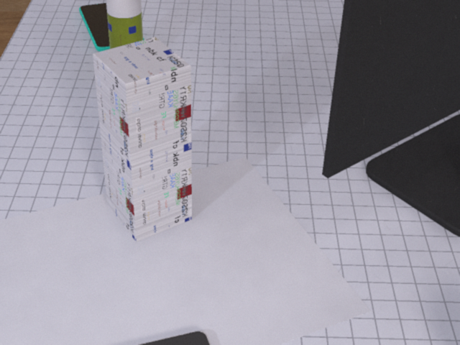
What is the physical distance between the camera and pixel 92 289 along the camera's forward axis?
2.438 ft

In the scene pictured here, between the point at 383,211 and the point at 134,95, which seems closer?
the point at 134,95

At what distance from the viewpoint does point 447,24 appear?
707mm

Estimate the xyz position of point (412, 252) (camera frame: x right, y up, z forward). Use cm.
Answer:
(19.7, -8.7, 79.9)

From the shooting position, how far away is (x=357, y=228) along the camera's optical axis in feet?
2.715

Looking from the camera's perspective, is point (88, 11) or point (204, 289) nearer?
point (204, 289)

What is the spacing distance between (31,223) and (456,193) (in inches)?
19.22

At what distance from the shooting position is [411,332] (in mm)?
710

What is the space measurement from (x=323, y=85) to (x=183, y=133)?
383mm

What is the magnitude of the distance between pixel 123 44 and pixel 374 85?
0.489 meters

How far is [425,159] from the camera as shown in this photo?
3.019 feet

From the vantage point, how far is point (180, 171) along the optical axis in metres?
0.780

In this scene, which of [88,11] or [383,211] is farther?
[88,11]

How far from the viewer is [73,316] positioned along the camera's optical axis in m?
0.714

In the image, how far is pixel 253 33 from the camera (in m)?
1.204

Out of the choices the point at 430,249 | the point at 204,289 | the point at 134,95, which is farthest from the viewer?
the point at 430,249

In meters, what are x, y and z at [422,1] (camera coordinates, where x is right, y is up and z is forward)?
(0.173, 0.154, 0.662)

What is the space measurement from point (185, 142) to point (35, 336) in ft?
0.788

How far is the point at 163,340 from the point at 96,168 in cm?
29.1

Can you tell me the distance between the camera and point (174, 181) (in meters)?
0.783

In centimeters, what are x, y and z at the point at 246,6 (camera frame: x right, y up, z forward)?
(2.9, 28.8, 128.4)

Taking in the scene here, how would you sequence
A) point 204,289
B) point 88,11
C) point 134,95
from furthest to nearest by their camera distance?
point 88,11
point 204,289
point 134,95

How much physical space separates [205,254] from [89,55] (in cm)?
47.3
